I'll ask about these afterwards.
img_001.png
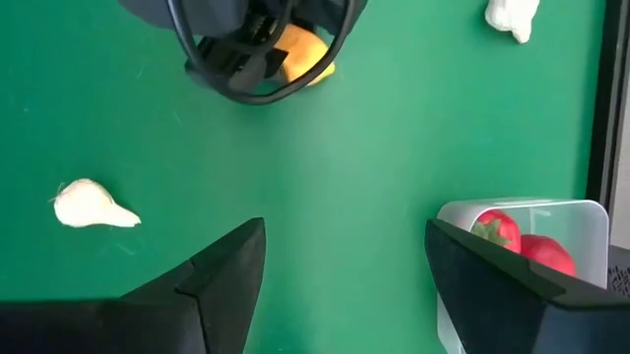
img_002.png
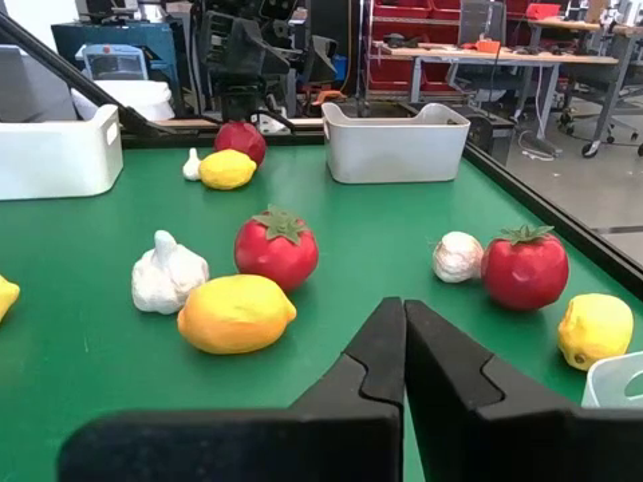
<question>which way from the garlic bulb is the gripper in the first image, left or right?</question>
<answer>Right</answer>
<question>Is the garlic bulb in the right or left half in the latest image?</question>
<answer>Right</answer>
